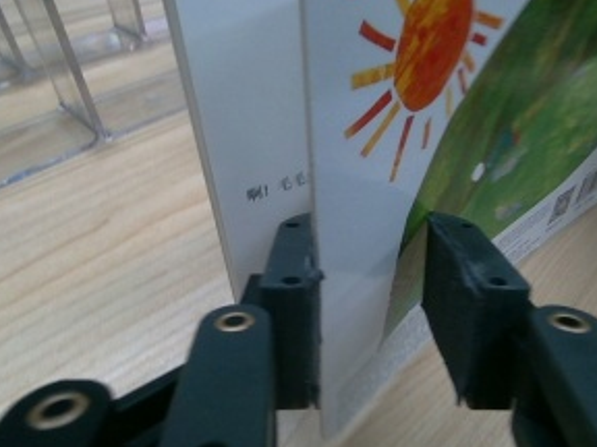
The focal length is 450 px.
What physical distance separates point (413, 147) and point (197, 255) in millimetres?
124

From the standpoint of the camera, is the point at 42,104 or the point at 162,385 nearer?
the point at 162,385

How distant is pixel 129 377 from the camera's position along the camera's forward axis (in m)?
0.147

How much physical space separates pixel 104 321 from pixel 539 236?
6.68 inches

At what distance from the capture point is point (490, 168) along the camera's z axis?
0.106 m

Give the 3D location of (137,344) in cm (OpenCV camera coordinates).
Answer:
(-5.4, 4.1, 15.6)

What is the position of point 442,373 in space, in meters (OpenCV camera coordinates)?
(0.048, 0.049, 0.145)

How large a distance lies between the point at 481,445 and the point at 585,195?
0.395 ft

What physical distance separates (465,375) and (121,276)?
0.467ft

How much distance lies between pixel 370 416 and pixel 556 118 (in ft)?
0.343

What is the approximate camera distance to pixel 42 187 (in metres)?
0.218

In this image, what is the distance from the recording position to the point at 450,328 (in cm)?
8.0

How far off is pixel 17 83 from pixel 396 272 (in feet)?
0.959

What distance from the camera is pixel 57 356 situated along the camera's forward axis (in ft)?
0.505

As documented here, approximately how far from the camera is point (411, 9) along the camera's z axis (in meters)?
0.067

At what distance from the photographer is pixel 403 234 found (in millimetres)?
91

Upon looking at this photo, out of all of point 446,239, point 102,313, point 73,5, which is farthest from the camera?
point 73,5

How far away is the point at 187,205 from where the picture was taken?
0.206 meters

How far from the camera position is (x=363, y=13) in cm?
6.1

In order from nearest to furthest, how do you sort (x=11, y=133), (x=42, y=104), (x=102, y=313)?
(x=102, y=313) < (x=11, y=133) < (x=42, y=104)

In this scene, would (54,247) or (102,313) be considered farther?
(54,247)

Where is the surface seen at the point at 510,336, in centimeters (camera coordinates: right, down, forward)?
(3.3, 1.8, 6.7)
